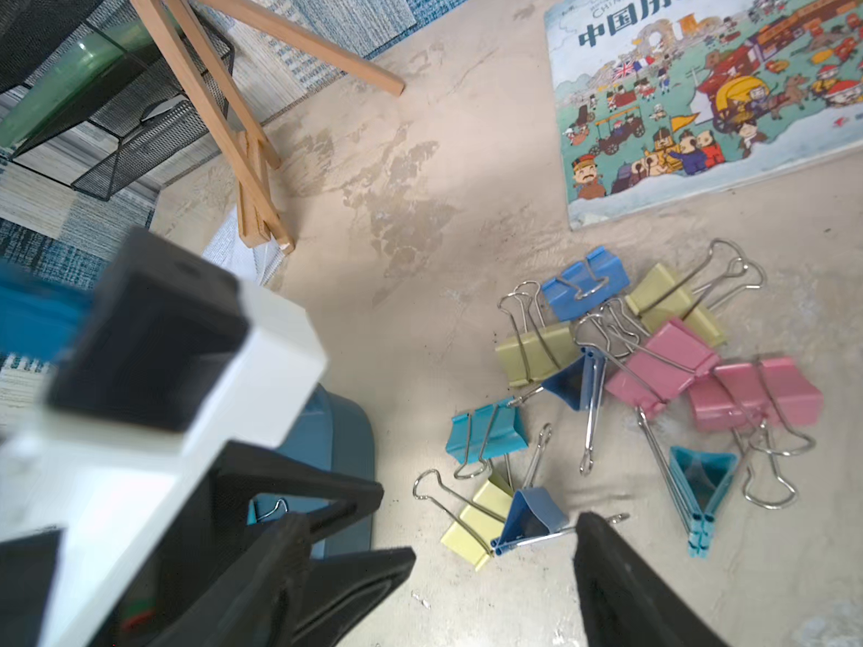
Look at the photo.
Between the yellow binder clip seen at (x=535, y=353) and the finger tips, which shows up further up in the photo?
The yellow binder clip seen at (x=535, y=353).
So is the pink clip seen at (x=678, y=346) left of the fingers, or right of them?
Right.
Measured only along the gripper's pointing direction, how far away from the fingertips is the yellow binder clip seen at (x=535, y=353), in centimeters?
15.5 centimeters.
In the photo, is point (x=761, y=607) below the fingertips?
Yes.
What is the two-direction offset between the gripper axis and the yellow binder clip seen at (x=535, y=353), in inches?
2.5 inches right, 1.6 inches down.
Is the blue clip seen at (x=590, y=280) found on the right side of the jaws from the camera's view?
Yes.
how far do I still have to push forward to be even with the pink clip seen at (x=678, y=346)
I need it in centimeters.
11.4 centimeters.
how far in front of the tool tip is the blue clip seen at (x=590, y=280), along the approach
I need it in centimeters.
17.2 centimeters.
